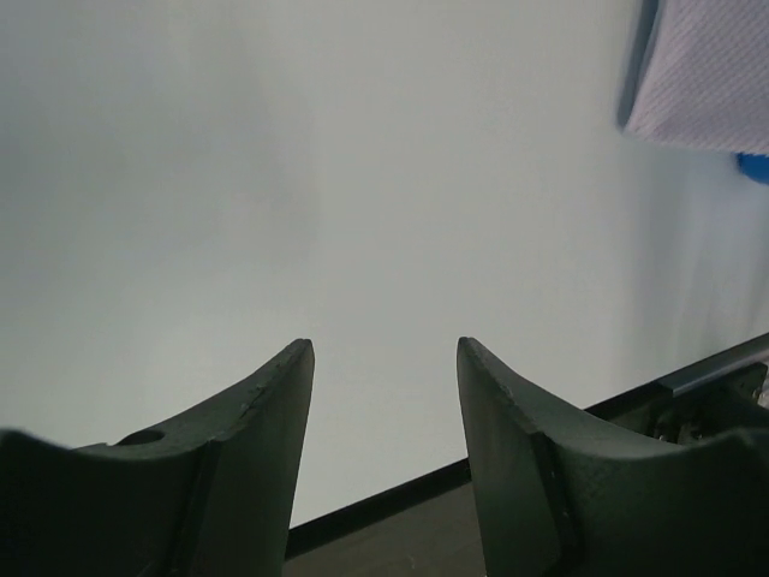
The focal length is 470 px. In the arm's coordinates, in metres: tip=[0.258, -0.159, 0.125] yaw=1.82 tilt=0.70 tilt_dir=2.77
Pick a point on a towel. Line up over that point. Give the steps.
Towel: at (703, 87)
Where the gripper would land: (288, 264)
Error right in the picture ≈ 0.281 m
Error up in the picture ≈ 0.094 m
Picture right, in the arm's axes = (cos(yaw), sin(yaw)) = (cos(1.82), sin(1.82)) = (-0.247, 0.969)
Picture up, in the arm's axes = (-sin(yaw), cos(yaw)) = (-0.969, -0.247)
Move = error right * picture right + error up * picture up = 0.281 * (-0.247, 0.969) + 0.094 * (-0.969, -0.247) = (-0.160, 0.249) m
Target = tip + move = (0.258, -0.159) + (-0.160, 0.249) = (0.098, 0.090) m
Length of the move = sqrt((-0.160)^2 + 0.249^2) = 0.296 m
Lined up to begin with (within 0.02 m)? 0.296 >= 0.02, so no
